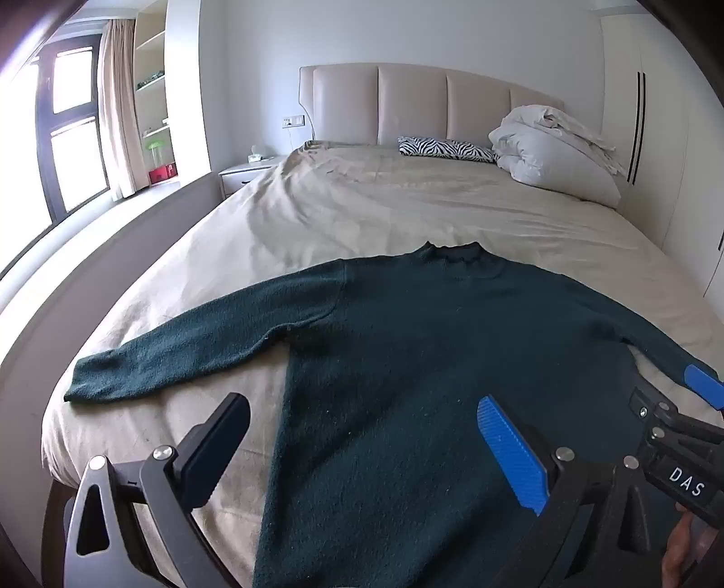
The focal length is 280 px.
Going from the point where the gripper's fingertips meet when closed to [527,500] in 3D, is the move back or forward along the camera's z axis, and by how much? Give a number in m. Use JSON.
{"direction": "back", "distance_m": 0.073}

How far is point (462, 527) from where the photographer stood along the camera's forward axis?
156 millimetres

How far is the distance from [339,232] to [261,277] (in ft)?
0.629

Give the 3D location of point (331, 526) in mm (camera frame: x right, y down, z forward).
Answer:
(-23, 157, 162)

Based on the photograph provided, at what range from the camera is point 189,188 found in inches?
51.68

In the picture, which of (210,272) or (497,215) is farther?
(497,215)

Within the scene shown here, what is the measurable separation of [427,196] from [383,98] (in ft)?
3.950

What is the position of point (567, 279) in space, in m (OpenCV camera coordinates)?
(0.377, -0.064, 0.411)

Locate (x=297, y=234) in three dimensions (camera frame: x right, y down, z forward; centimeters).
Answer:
(-12.6, -15.7, 52.2)

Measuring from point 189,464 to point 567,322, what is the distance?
17.30 inches

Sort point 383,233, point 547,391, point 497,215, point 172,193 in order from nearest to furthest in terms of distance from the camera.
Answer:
1. point 547,391
2. point 383,233
3. point 497,215
4. point 172,193

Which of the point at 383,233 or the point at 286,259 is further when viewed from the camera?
the point at 383,233

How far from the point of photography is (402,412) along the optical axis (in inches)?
9.36

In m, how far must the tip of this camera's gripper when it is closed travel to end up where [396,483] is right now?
0.117

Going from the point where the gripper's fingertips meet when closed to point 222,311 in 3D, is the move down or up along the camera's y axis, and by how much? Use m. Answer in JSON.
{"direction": "up", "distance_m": 0.038}

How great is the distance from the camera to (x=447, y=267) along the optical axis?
0.426 meters

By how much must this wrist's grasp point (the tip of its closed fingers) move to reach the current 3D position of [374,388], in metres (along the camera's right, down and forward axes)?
(0.012, 0.035, 0.125)

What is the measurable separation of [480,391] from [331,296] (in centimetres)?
20.8

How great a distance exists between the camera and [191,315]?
31.2 centimetres

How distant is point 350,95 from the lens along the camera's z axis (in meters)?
1.373

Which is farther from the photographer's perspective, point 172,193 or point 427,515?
point 172,193

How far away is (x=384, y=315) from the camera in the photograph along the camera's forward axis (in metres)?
0.330

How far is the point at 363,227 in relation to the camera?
546 millimetres

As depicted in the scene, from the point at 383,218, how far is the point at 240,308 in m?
0.390

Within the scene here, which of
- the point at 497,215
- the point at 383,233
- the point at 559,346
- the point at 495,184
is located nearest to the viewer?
the point at 559,346

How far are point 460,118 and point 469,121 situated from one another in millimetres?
59

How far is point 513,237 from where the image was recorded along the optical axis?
0.545m
